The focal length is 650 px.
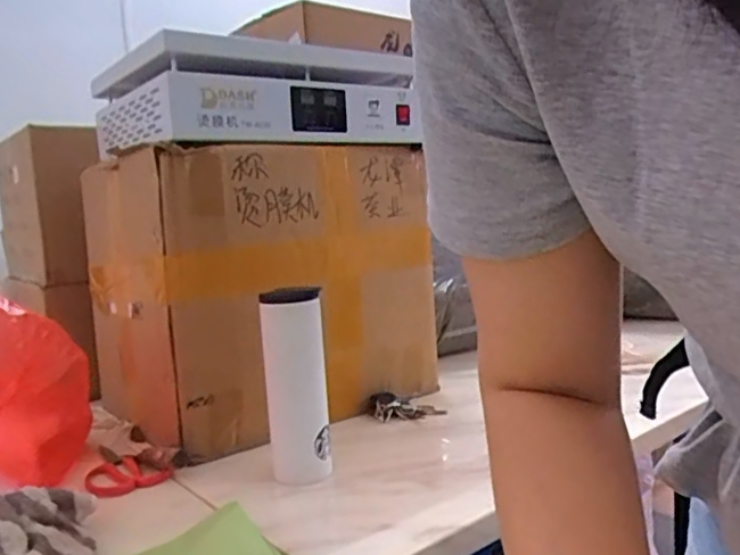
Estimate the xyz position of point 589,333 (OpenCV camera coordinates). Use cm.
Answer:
(11.2, 2.9, 33.3)

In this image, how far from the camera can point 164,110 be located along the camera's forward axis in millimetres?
783

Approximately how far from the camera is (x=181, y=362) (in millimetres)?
799

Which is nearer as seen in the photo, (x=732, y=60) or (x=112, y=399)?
(x=732, y=60)

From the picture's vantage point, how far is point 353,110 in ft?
3.000

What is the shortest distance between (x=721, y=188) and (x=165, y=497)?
2.271 ft

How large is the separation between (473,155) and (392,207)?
70.6cm

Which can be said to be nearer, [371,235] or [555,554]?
[555,554]

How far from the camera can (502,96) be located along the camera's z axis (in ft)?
0.823

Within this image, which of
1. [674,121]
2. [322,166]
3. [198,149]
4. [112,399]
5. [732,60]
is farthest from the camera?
[112,399]

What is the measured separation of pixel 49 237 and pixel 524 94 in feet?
3.471

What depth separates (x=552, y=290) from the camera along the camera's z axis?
0.323 metres

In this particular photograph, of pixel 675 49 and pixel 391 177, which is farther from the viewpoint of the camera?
pixel 391 177

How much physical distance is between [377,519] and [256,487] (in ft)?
0.531

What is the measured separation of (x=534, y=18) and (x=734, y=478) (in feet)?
0.929

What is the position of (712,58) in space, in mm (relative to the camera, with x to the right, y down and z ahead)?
(99, -63, 189)

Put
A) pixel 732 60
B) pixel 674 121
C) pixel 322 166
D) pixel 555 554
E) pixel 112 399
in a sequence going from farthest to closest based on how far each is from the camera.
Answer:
1. pixel 112 399
2. pixel 322 166
3. pixel 555 554
4. pixel 674 121
5. pixel 732 60

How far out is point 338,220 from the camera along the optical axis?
0.912 metres

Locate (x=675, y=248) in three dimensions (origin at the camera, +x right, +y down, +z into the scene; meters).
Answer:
(0.104, -0.010, 0.223)

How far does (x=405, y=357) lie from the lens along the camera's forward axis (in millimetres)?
1011

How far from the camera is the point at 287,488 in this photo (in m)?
0.736

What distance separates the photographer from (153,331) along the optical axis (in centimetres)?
84.3

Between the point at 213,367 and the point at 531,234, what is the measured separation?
60.0 cm
